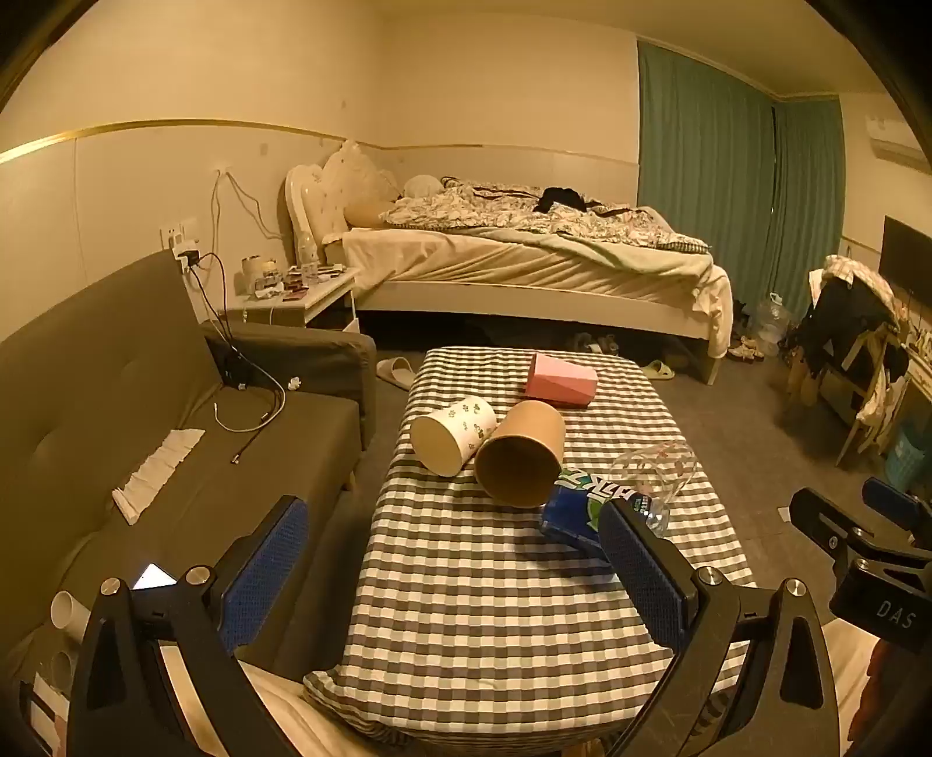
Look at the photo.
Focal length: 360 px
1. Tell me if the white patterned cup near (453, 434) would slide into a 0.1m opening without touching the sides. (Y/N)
Y
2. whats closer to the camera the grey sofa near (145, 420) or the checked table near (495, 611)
the checked table
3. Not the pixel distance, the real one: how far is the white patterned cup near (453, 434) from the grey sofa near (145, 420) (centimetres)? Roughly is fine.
81cm
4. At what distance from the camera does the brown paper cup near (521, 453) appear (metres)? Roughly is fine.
0.38m
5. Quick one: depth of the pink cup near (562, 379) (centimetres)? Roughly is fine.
48cm
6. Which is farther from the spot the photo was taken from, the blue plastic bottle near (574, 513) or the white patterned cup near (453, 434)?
the white patterned cup
